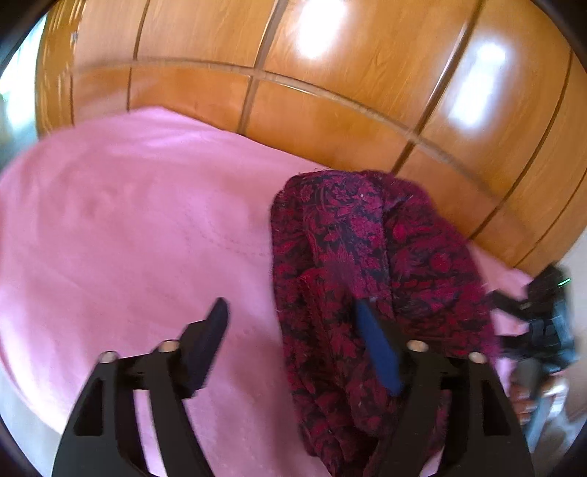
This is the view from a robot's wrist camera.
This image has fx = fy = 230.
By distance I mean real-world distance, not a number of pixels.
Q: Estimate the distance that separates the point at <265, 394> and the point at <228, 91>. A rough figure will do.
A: 57 cm.
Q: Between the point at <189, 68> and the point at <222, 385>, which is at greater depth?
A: The point at <189, 68>.
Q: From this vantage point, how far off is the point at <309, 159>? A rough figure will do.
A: 52 cm.
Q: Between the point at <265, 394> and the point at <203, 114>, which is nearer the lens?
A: The point at <265, 394>.
